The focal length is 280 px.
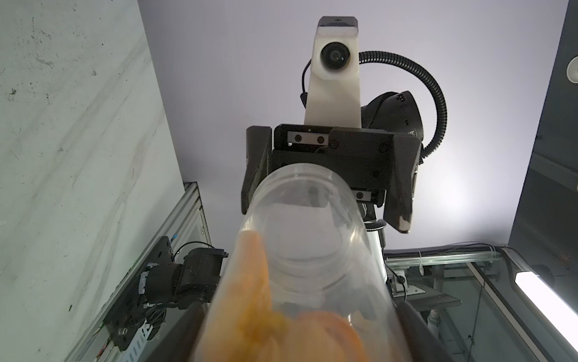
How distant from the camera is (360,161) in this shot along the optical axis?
0.779ft

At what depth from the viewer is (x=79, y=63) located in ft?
1.353

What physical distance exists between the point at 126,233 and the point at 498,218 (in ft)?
3.181

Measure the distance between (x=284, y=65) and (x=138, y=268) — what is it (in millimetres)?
505

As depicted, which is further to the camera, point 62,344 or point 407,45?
point 407,45

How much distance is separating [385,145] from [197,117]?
24.02 inches

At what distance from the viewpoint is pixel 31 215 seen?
13.28 inches

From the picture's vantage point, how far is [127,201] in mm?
512

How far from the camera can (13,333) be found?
1.040ft

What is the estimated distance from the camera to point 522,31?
0.606 metres

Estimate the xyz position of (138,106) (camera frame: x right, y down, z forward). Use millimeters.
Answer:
(-294, -139, 555)

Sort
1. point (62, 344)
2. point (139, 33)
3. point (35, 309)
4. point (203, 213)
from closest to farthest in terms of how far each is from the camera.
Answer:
point (35, 309), point (62, 344), point (139, 33), point (203, 213)

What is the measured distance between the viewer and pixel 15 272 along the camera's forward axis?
319 mm

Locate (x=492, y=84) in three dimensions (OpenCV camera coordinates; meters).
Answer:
(0.509, -0.226, 0.660)

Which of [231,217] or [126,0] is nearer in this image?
[126,0]

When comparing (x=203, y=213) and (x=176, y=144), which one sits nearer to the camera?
(x=176, y=144)

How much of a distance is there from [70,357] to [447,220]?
2.921ft

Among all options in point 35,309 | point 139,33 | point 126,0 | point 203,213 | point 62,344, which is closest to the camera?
point 35,309

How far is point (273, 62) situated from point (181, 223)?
1.412 ft

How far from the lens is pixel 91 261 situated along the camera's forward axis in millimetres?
425

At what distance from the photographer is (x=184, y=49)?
25.95 inches

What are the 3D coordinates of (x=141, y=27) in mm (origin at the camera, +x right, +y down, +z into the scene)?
(-304, -298, 573)

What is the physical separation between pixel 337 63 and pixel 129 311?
499 mm
